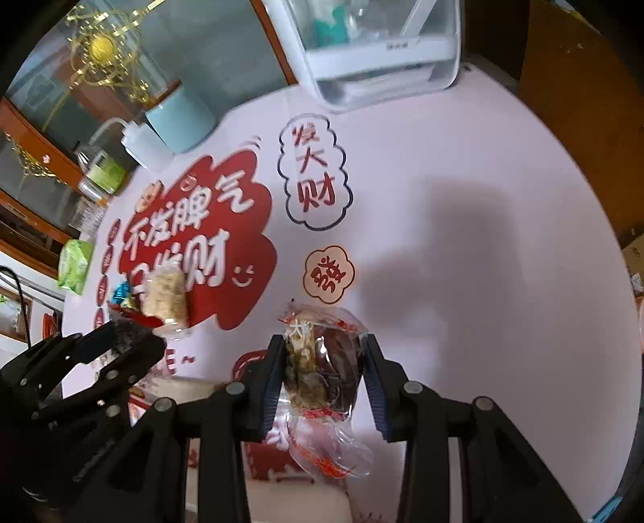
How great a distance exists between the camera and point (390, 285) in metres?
0.211

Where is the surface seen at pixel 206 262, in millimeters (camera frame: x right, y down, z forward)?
(-139, -18, 272)

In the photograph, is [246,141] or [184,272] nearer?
[184,272]

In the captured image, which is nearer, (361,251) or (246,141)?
(361,251)

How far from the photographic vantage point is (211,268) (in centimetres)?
26.6

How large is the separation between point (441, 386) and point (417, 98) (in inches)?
15.20

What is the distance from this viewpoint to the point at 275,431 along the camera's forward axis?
7.50 inches

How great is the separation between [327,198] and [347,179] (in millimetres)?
33

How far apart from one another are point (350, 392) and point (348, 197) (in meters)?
0.202

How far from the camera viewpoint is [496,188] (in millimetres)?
213

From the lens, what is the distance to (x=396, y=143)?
10.34 inches

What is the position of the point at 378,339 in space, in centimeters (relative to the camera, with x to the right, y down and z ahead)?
(4.7, 5.2, 19.9)

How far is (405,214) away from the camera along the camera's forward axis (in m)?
0.229

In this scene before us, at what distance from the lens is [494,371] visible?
0.162 metres

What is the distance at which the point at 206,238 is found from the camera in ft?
0.933

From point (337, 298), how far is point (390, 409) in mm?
151

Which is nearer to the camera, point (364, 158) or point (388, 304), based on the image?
point (388, 304)
